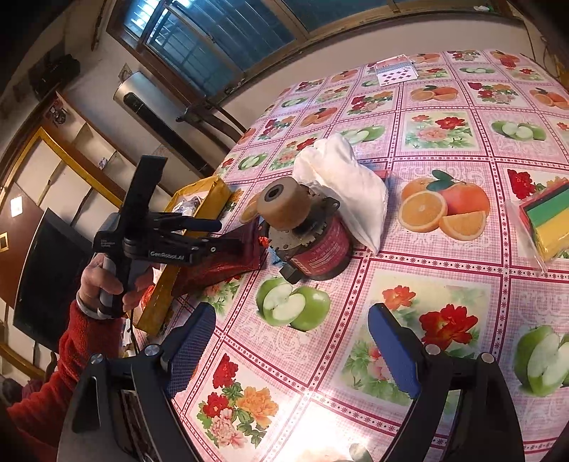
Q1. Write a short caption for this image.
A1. Gripper's view of assorted objects on a colorful patterned tabletop.

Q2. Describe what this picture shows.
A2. A wrist or hand-held camera looks over a table covered with a fruit-and-flower patterned cloth, with a dark red cylindrical object, a crumpled white cloth and other items on it, while a person's hand holds a black device at the left.

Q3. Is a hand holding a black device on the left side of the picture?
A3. Yes, a hand at the left is gripping a black device.

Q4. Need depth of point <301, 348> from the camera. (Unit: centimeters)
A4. 16.8 cm

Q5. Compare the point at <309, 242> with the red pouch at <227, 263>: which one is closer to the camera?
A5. The point at <309, 242>

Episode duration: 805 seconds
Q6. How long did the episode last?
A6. The episode lasted 805 seconds.

